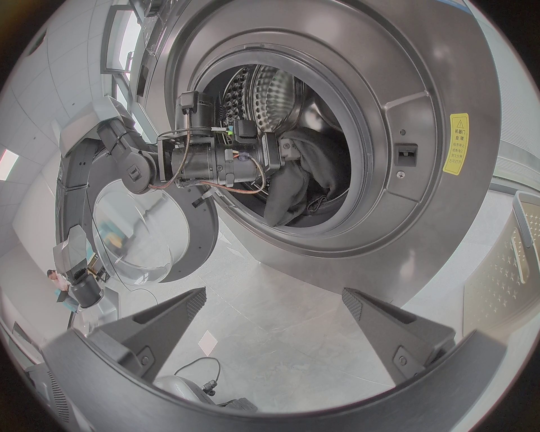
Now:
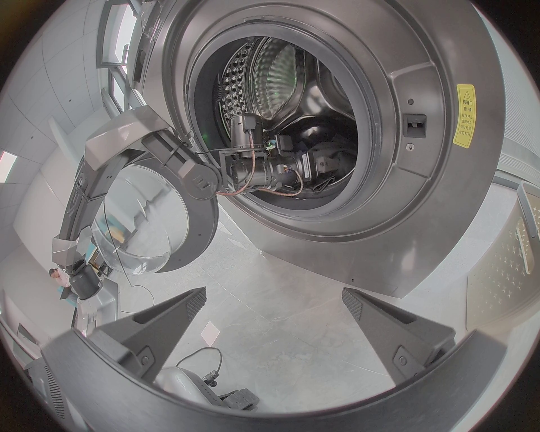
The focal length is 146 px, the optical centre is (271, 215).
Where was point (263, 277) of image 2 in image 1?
[262, 289]
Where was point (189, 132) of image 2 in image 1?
hidden
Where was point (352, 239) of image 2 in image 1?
[347, 255]
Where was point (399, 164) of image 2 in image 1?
[390, 189]
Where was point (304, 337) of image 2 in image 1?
[302, 348]
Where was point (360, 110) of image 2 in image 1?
[353, 139]
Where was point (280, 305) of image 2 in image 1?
[278, 317]
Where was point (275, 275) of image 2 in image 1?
[273, 287]
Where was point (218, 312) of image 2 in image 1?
[216, 322]
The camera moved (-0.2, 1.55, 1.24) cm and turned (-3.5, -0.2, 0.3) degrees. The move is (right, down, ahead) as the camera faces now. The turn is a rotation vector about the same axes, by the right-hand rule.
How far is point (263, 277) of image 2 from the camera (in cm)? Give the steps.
Same point in image 1: (262, 289)
Lens distortion: small
Corrected for the turn = (262, 289) rotated by (3.5, 0.2, -0.3) degrees = (263, 278)
Shift in y = 278 - 277 = 1 px, too small to triangulate
Estimated depth: about 57.7 cm
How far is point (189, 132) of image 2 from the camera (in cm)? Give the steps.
Same point in image 1: hidden, so can't triangulate
Estimated depth: about 27.6 cm
